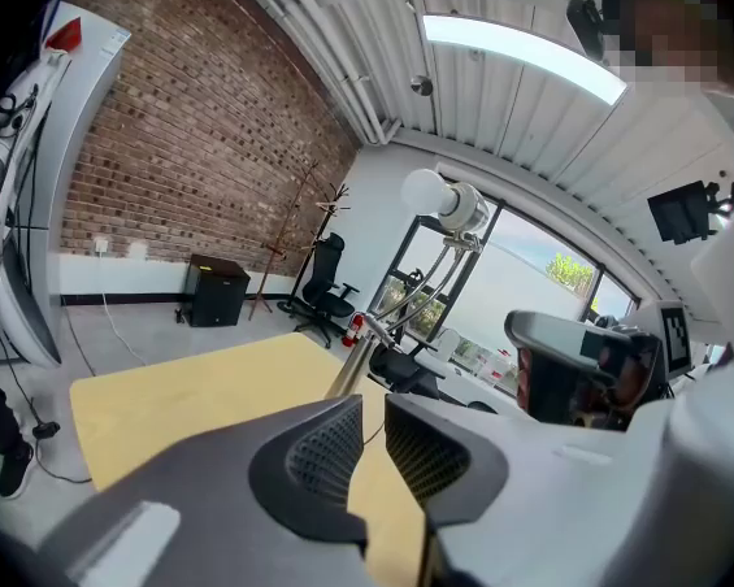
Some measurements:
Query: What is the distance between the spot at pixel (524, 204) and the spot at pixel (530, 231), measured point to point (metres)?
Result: Roughly 0.385 m
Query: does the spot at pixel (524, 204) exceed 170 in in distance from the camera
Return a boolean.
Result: False
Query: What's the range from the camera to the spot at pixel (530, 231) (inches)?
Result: Roughly 82.7 in
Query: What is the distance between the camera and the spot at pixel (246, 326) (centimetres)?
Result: Roughly 174.4 cm
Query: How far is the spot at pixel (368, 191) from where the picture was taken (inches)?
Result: Roughly 101.0 in
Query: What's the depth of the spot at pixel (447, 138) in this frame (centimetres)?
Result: Roughly 209.1 cm
